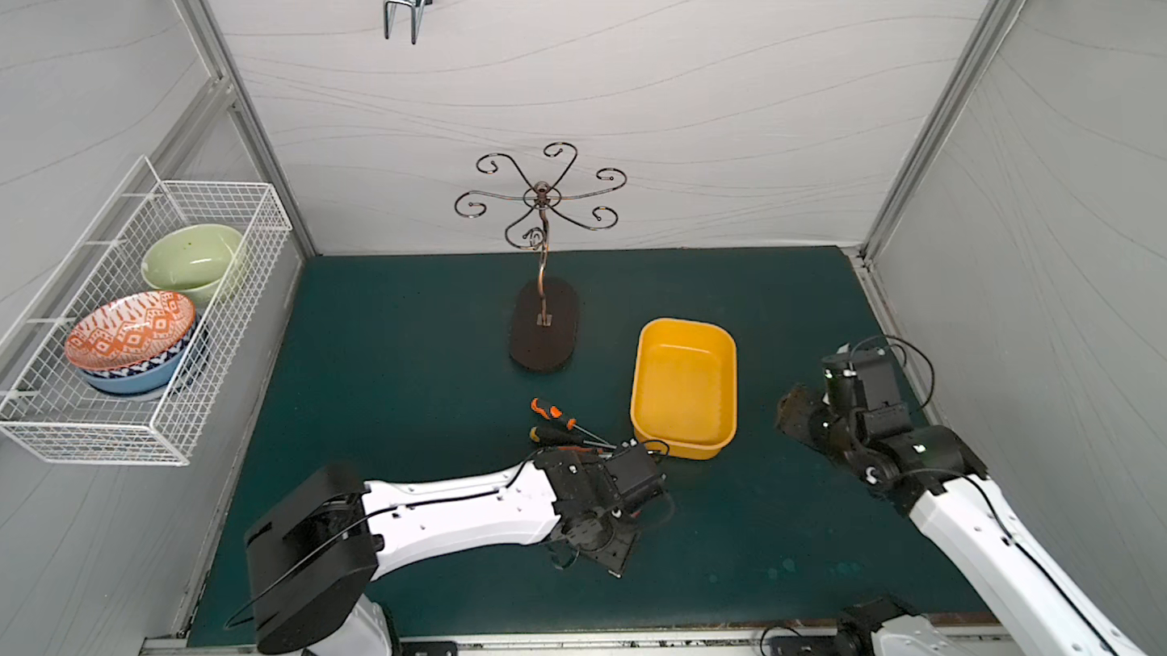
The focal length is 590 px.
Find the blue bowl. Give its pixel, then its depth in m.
(153, 374), 0.583 m
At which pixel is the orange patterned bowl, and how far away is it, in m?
(149, 323), 0.657 m
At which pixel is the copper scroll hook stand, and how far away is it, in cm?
(529, 230), 79.6 cm
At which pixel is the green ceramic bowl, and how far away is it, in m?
(194, 259), 0.750 m
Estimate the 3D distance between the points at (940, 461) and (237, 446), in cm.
101.9
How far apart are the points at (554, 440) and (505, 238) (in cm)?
35.3
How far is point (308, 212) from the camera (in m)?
1.174
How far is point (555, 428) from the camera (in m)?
0.965
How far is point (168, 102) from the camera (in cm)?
83.7
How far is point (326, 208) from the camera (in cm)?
118.0
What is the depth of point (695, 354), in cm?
105.8
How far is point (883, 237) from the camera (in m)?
1.213
